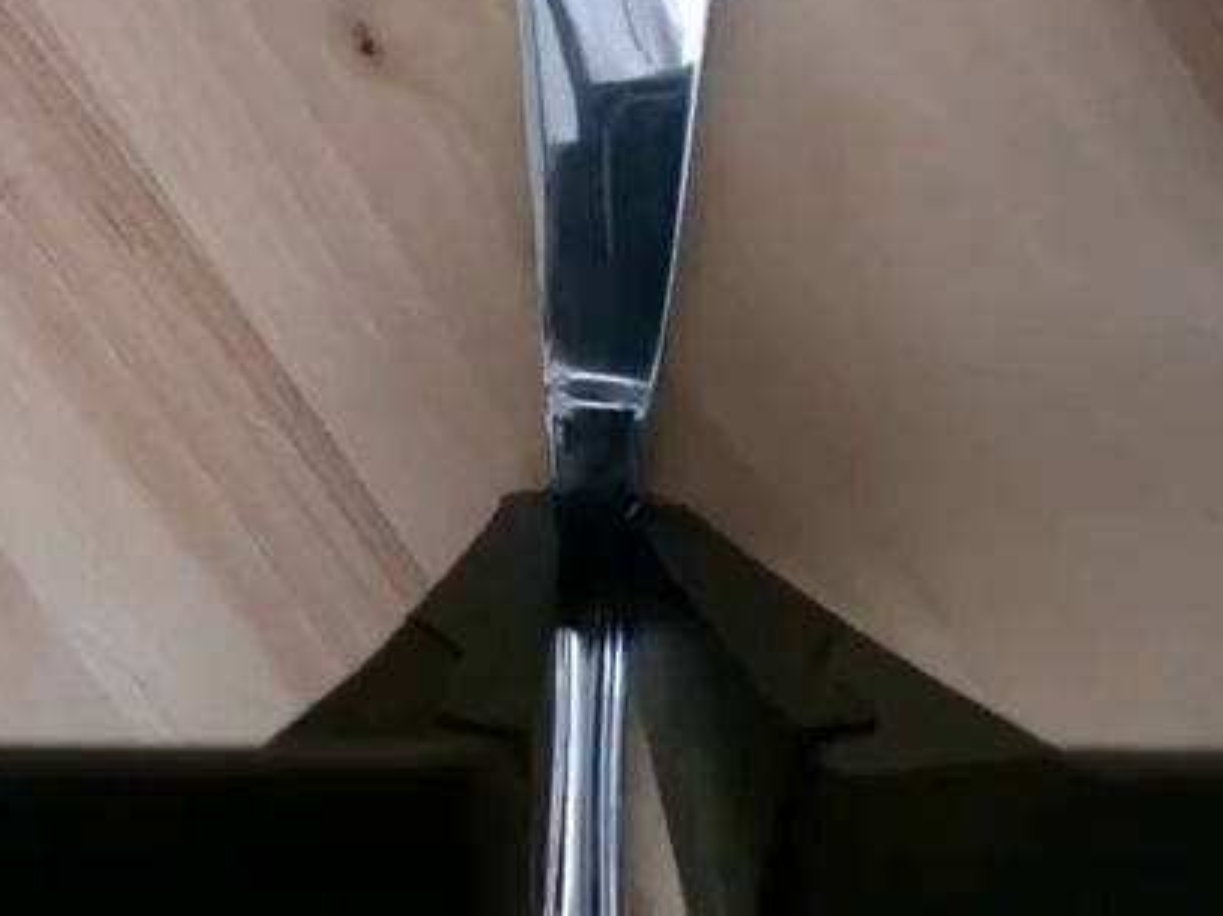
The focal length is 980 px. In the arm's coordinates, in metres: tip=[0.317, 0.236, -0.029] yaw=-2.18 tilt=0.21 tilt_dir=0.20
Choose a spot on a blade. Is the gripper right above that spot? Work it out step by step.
Blade: pixel (587, 448)
Spot straight below the gripper: (601, 542)
Gap right in the picture ~ 0.000 m
Gap up in the picture ~ 0.018 m
Picture right, in the arm's axes = (cos(yaw), sin(yaw)) = (cos(-2.18), sin(-2.18)) = (-0.572, -0.820)
Picture up, in the arm's axes = (-sin(yaw), cos(yaw)) = (0.820, -0.572)
Move = gap right * picture right + gap up * picture up = 0.000 * (-0.572, -0.820) + 0.018 * (0.820, -0.572) = (0.015, -0.010) m
New position = tip + move = (0.317, 0.236) + (0.015, -0.010) = (0.332, 0.226) m
Length of the move = sqrt(0.015**2 + (-0.010)**2) = 0.018 m
Lined up (within 0.02 m)? 0.018 < 0.02, so yes
